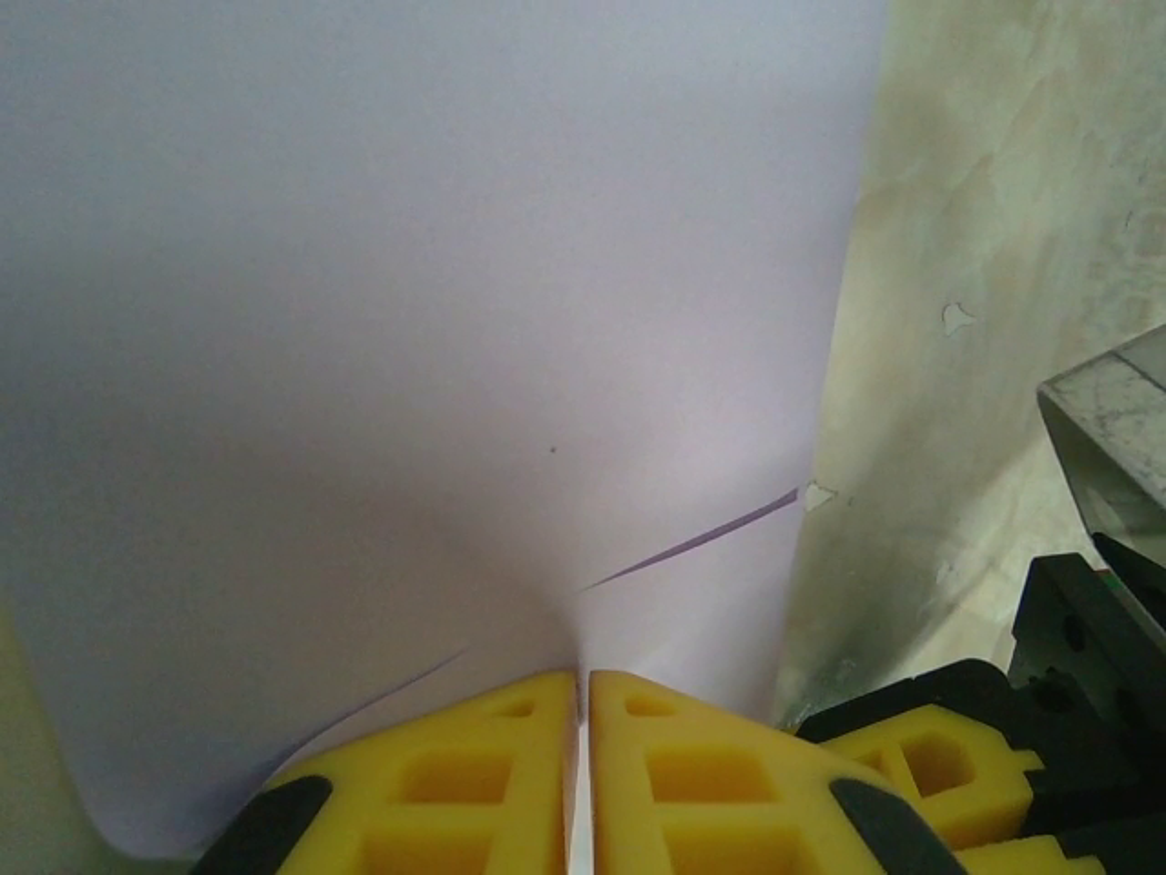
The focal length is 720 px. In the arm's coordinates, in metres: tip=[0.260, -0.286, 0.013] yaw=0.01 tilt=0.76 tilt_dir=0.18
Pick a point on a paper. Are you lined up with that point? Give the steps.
Paper: at (414, 314)
Spot straight below the gripper: (571, 701)
Error right in the image ~ -0.019 m
Error up in the image ~ 0.053 m
Image right, in the arm's axes = (cos(yaw), sin(yaw)) = (cos(0.01), sin(0.01)) = (1.000, 0.010)
Image up, in the arm's axes = (-sin(yaw), cos(yaw)) = (-0.010, 1.000)
Move = error right * image right + error up * image up = -0.019 * (1.000, 0.010) + 0.053 * (-0.010, 1.000) = (-0.020, 0.053) m
Goal = tip + move = (0.260, -0.286) + (-0.020, 0.053) = (0.240, -0.233) m
Distance to move = sqrt((-0.020)**2 + 0.053**2) = 0.057 m
Lined up (within 0.02 m)? 0.057 >= 0.02, so no
